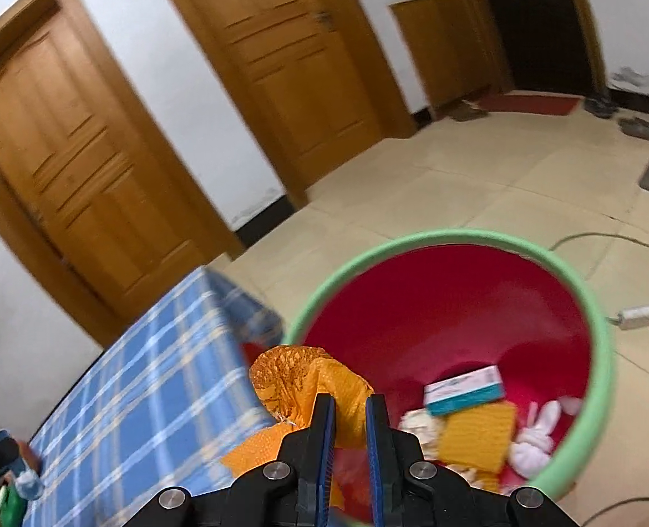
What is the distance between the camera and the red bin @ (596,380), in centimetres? approximately 11.9cm
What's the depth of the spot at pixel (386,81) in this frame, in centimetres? approximately 193.2cm
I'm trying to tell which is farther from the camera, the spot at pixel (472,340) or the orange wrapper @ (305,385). the spot at pixel (472,340)
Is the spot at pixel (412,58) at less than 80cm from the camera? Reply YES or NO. NO
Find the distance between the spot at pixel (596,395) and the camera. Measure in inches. approximately 4.5in
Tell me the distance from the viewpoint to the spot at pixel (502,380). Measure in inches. approximately 13.6in
